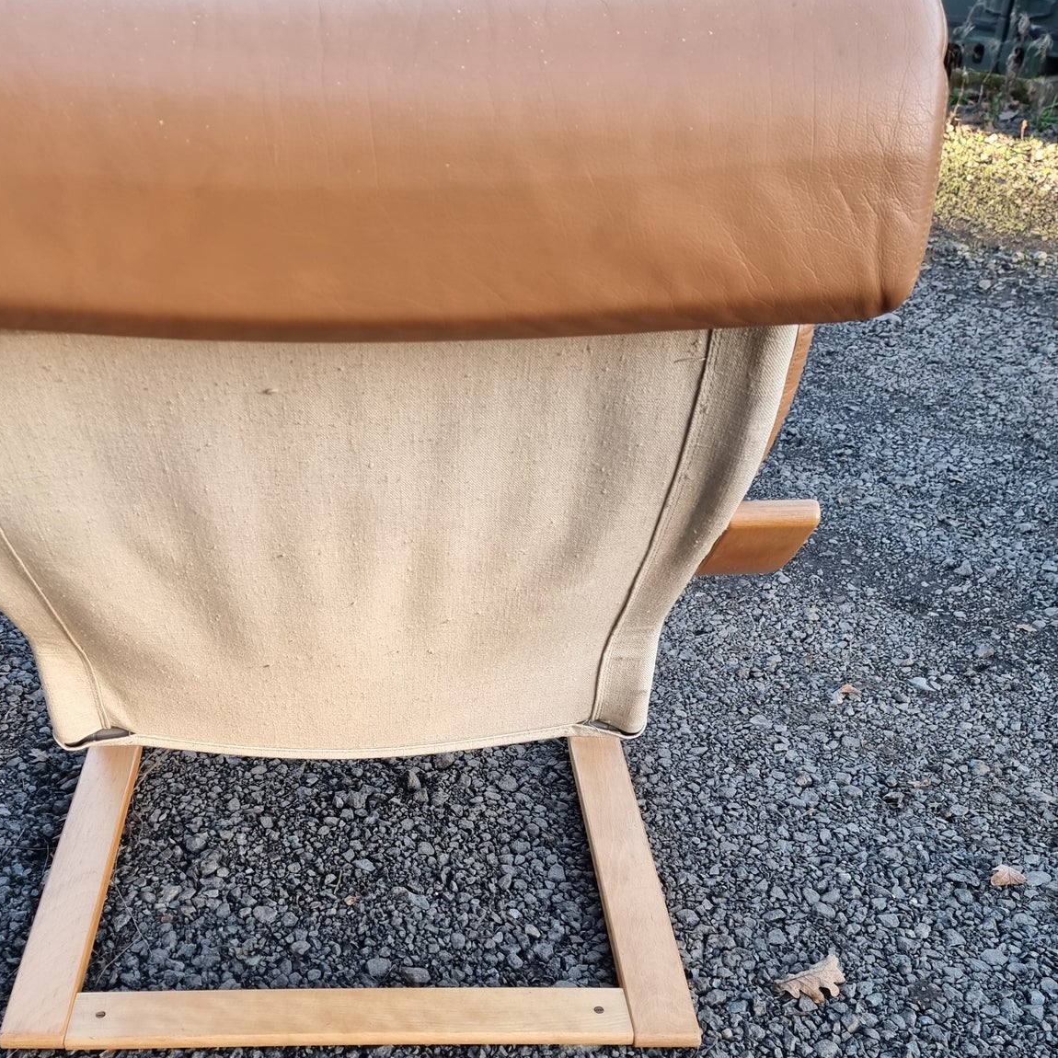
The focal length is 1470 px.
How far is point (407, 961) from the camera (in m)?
1.35
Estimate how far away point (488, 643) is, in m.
1.11
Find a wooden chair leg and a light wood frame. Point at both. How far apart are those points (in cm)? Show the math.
Wooden chair leg: at (633, 898), depth ≈ 135.0 cm
Light wood frame: at (355, 1010), depth ≈ 125.6 cm
Gap in the image plane ≈ 26.6 cm
Depth gap = 135.0 − 125.6 = 9.4 cm
Straight-line distance = √(gap in the image plane² + depth gap²) = √(26.6² + 9.4²) = 28.2 cm
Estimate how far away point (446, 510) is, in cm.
98.4
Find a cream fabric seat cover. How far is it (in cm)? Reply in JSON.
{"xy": [328, 517], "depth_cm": 98.5}
